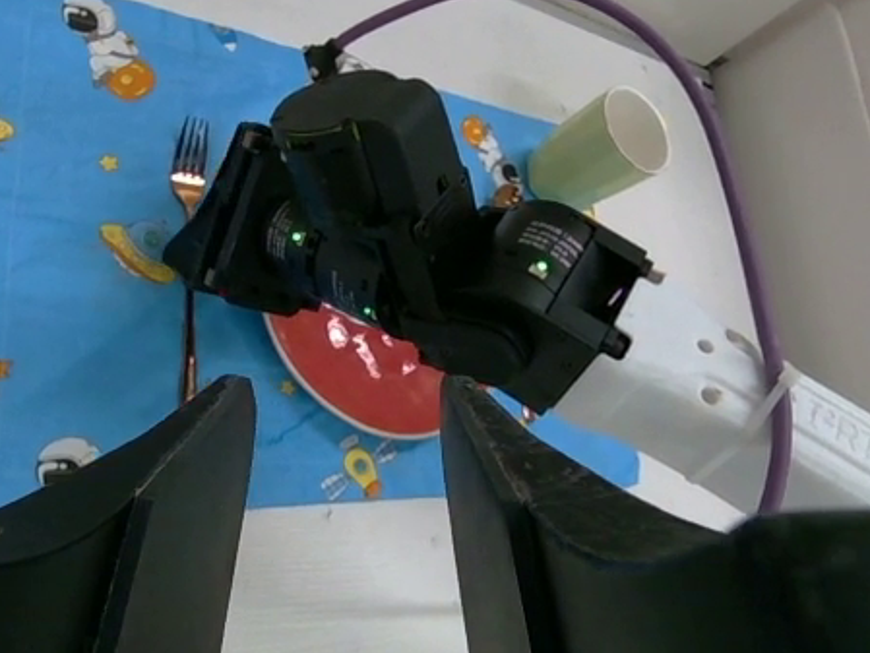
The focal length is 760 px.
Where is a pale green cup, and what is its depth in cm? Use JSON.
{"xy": [609, 146], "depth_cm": 62.3}
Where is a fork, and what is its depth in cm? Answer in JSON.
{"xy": [186, 179], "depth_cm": 52.3}
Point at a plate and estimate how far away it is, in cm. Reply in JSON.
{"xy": [369, 374], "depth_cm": 54.6}
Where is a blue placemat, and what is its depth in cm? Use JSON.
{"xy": [88, 82], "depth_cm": 50.9}
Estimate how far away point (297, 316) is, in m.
0.52
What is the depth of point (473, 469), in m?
0.11
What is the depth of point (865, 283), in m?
0.81
